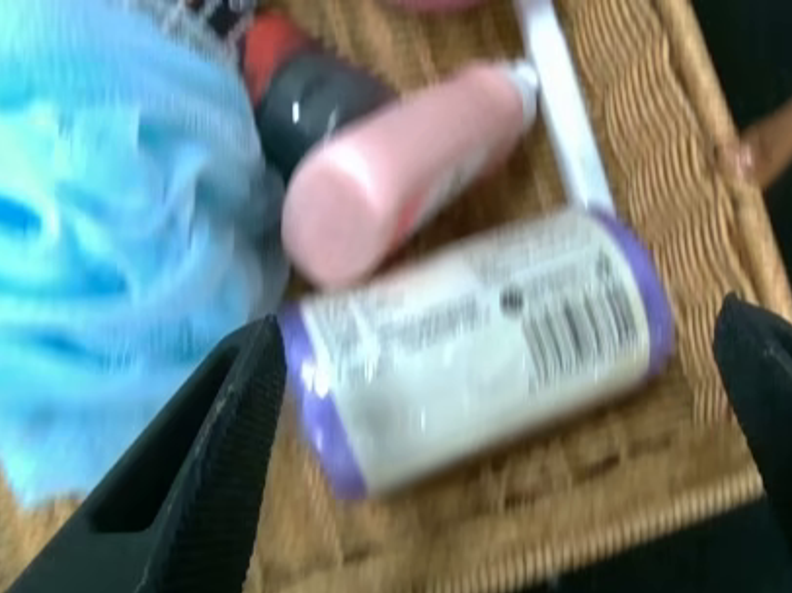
farther of the fluffy blue sponge and the pink bottle: The pink bottle.
the pink bottle measured width: 3.6cm.
